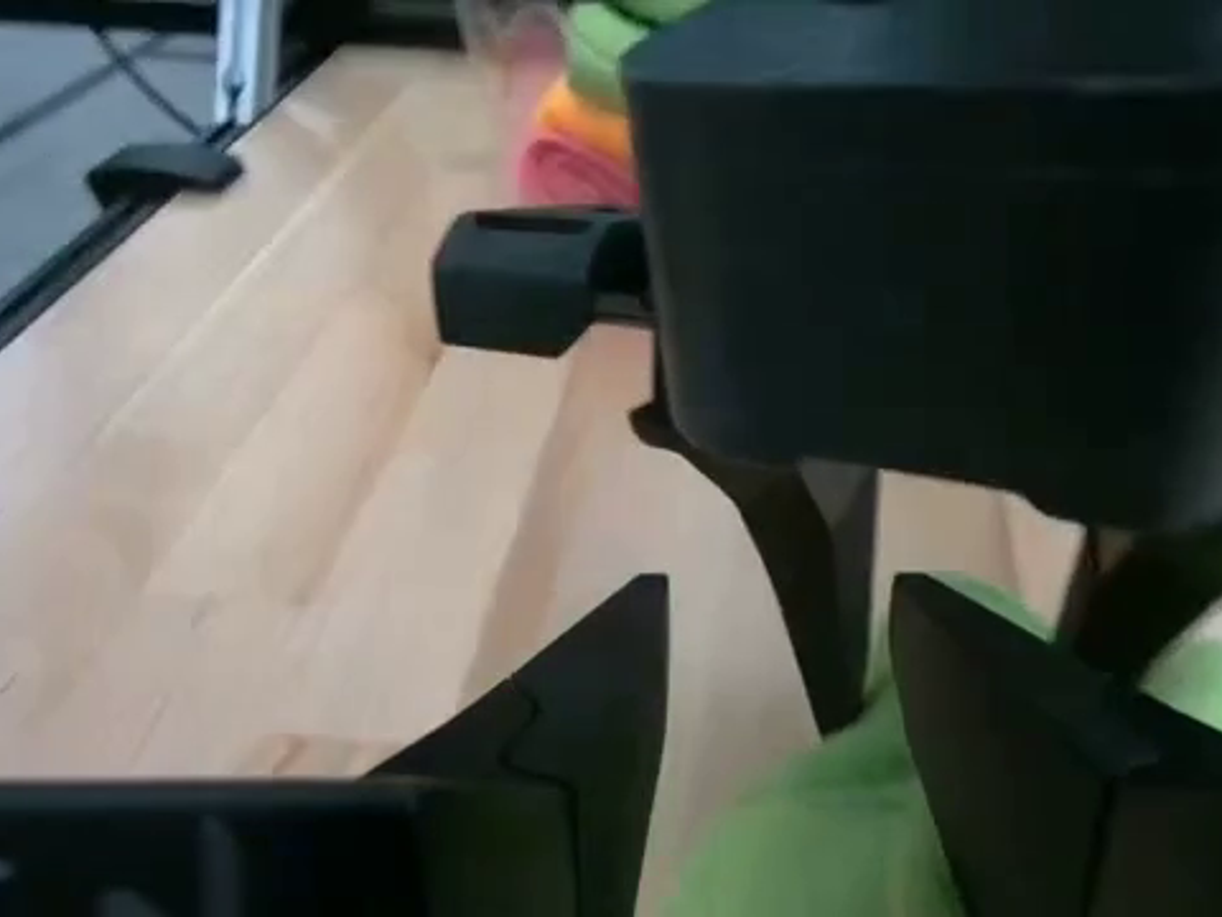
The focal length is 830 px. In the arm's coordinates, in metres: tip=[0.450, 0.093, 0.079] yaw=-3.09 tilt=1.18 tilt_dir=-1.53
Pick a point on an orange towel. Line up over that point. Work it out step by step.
Orange towel: at (571, 115)
Spot straight below the gripper: (758, 848)
Offset right in the image ≈ -0.059 m
Offset up in the image ≈ 0.209 m
Image right, in the arm's axes = (cos(yaw), sin(yaw)) = (cos(-3.09), sin(-3.09)) = (-0.999, -0.052)
Image up, in the arm's axes = (-sin(yaw), cos(yaw)) = (0.052, -0.999)
Move = offset right · image right + offset up · image up = -0.059 · (-0.999, -0.052) + 0.209 · (0.052, -0.999) = (0.070, -0.206) m
Target = tip + move = (0.450, 0.093) + (0.070, -0.206) = (0.520, -0.113) m
Length of the move = √(0.070² + (-0.206)²) = 0.218 m
Lined up before moving (within 0.02 m)? 0.218 ≥ 0.02, so no
